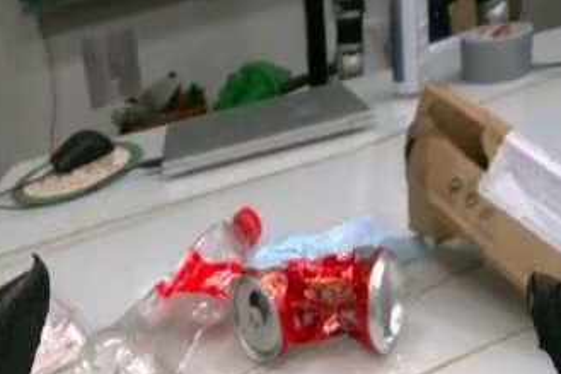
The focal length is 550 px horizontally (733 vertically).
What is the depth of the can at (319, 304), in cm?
41.5
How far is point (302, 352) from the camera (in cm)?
42.6
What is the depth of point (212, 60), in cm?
263.3
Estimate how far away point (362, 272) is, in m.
0.395
